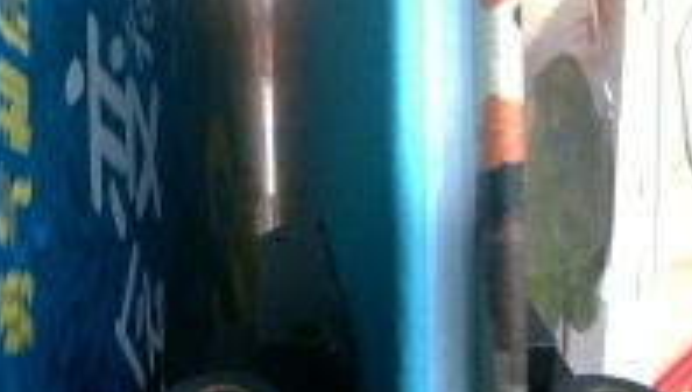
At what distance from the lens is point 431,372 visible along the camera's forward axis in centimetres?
6.0

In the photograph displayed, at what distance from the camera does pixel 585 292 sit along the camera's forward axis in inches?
10.91

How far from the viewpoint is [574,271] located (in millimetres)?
286

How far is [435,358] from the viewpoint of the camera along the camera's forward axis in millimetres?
60

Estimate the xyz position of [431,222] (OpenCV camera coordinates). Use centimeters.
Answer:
(0.7, 0.2, 6.2)

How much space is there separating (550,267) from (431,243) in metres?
0.254

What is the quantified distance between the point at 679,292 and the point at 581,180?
19.6cm

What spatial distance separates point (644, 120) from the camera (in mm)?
277

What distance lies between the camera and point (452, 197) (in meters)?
0.062

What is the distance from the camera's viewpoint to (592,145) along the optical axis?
28.7cm

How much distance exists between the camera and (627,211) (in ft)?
0.877

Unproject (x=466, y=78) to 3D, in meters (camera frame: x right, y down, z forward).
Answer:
(0.010, -0.009, 0.064)
